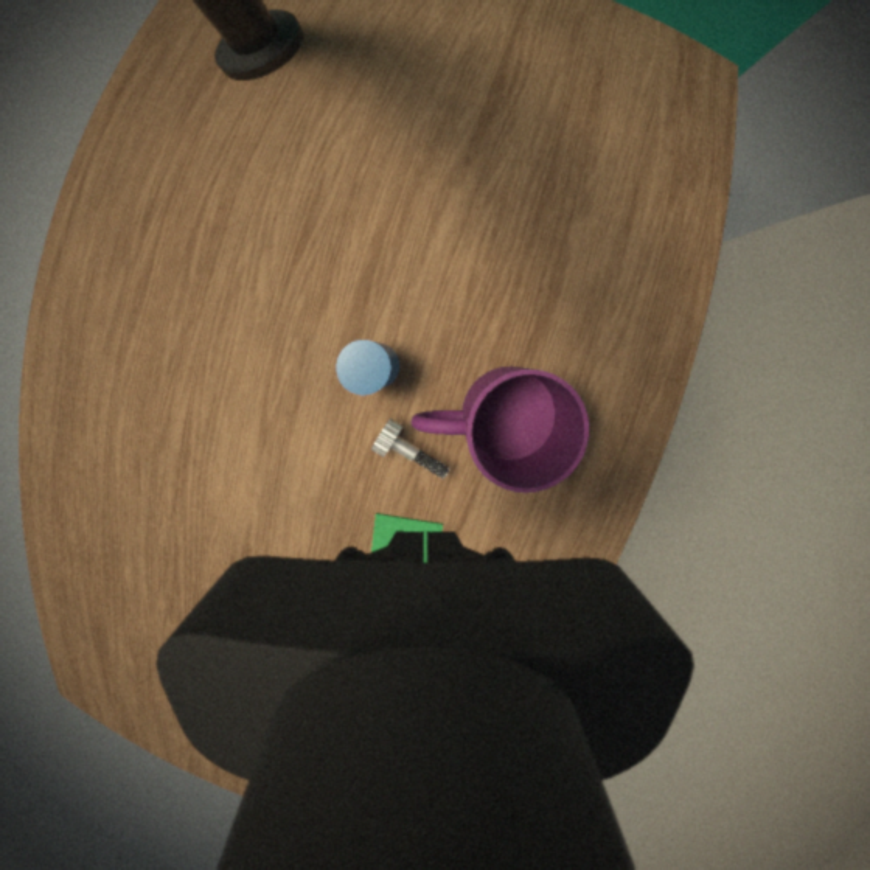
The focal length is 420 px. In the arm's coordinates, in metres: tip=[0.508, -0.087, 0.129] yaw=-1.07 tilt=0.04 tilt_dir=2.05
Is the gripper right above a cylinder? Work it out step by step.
Cylinder: at (367, 367)
Where the gripper would land: (436, 438)
Offset right in the picture ≈ -0.045 m
Offset up in the picture ≈ 0.058 m
Picture right, in the arm's axes = (cos(yaw), sin(yaw)) = (cos(-1.07), sin(-1.07)) = (0.480, -0.877)
Picture up, in the arm's axes = (-sin(yaw), cos(yaw)) = (0.877, 0.480)
Move = offset right × picture right + offset up × picture up = -0.045 × (0.480, -0.877) + 0.058 × (0.877, 0.480) = (0.029, 0.067) m
Goal = tip + move = (0.508, -0.087) + (0.029, 0.067) = (0.537, -0.020) m
Length of the move = √(0.029² + 0.067²) = 0.073 m
Lined up (within 0.02 m)? 0.073 ≥ 0.02, so no
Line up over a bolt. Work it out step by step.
Bolt: at (406, 449)
Where the gripper would land: (436, 438)
Offset right in the picture ≈ -0.023 m
Offset up in the picture ≈ -0.006 m
Picture right, in the arm's axes = (cos(yaw), sin(yaw)) = (cos(-1.07), sin(-1.07)) = (0.480, -0.877)
Picture up, in the arm's axes = (-sin(yaw), cos(yaw)) = (0.877, 0.480)
Move = offset right × picture right + offset up × picture up = -0.023 × (0.480, -0.877) + (-0.006) × (0.877, 0.480) = (-0.016, 0.017) m
Goal = tip + move = (0.508, -0.087) + (-0.016, 0.017) = (0.492, -0.070) m
Length of the move = √((-0.016)² + 0.017²) = 0.023 m
Lined up already (within 0.02 m)? 0.023 ≥ 0.02, so no
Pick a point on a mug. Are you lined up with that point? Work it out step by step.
Mug: at (518, 428)
Where the gripper would land: (436, 438)
Offset right in the picture ≈ 0.066 m
Offset up in the picture ≈ 0.010 m
Picture right, in the arm's axes = (cos(yaw), sin(yaw)) = (cos(-1.07), sin(-1.07)) = (0.480, -0.877)
Picture up, in the arm's axes = (-sin(yaw), cos(yaw)) = (0.877, 0.480)
Move = offset right × picture right + offset up × picture up = 0.066 × (0.480, -0.877) + 0.010 × (0.877, 0.480) = (0.040, -0.053) m
Goal = tip + move = (0.508, -0.087) + (0.040, -0.053) = (0.548, -0.140) m
Length of the move = √(0.040² + (-0.053)²) = 0.066 m
Lined up (within 0.02 m)? 0.066 ≥ 0.02, so no
